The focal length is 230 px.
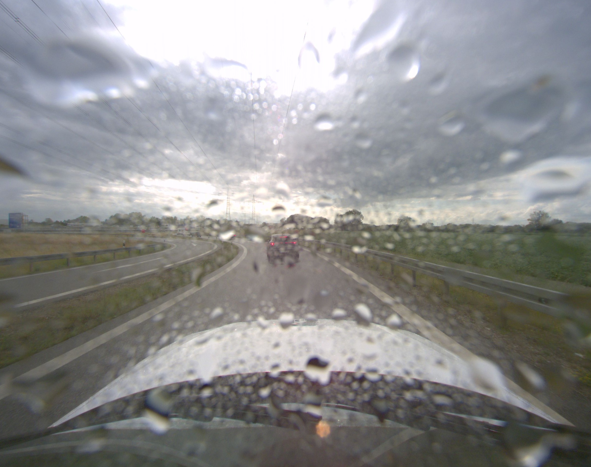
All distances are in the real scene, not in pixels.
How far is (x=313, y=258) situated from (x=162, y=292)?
8192 mm

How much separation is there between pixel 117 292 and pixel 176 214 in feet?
179

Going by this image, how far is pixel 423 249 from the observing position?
2634 cm

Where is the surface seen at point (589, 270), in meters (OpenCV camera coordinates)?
(17.45, 2.16, 13.34)

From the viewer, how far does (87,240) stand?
121ft

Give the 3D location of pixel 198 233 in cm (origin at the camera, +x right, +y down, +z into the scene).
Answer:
(-2386, -11, 5649)

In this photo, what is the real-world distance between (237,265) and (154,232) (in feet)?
154

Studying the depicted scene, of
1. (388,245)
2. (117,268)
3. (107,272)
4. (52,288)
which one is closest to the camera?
(52,288)

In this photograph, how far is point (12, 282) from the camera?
328 inches

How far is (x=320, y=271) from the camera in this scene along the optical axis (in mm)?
8837

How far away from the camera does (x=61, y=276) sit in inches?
369

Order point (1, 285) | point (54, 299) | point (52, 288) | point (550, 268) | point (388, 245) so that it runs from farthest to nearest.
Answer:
point (388, 245) > point (550, 268) > point (1, 285) > point (52, 288) > point (54, 299)

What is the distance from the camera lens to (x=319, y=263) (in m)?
10.8

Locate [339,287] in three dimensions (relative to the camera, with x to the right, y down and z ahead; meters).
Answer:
(1.22, 1.45, 6.20)

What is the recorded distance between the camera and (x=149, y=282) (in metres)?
6.76

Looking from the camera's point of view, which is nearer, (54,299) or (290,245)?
(54,299)

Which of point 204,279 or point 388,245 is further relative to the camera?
point 388,245

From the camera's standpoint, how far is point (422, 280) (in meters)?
6.91

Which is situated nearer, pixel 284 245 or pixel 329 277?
pixel 329 277

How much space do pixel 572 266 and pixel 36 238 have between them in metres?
63.6

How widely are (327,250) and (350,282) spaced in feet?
36.0

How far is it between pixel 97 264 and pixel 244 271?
10151 millimetres

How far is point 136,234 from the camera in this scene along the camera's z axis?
47.7 meters
